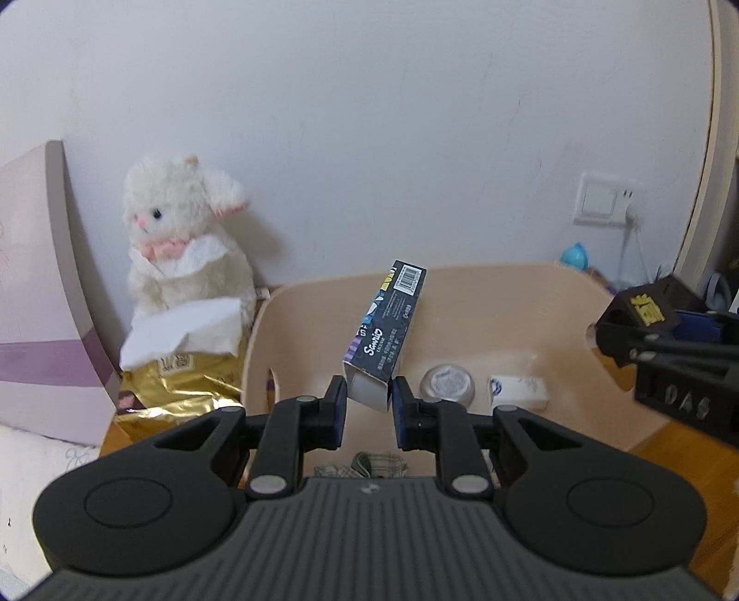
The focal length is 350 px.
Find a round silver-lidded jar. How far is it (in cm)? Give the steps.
Position in the image: (446, 386)
Opposite edges: (421, 379), (475, 389)
Apparent size = sqrt((475 - 421)^2 + (389 - 379)^2) = 55 px
True size: about 5.3 cm
Depth = focal length * true size / apparent size = 350 * 5.3 / 55 = 33.7 cm
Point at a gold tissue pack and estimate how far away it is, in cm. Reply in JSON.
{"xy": [180, 393], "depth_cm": 24.7}
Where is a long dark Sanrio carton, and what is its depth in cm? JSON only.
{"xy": [386, 331], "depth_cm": 16.4}
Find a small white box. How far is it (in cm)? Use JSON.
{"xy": [519, 393], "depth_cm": 30.6}
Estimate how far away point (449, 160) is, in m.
0.426
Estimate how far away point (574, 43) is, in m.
0.325
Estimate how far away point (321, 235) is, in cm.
46.5
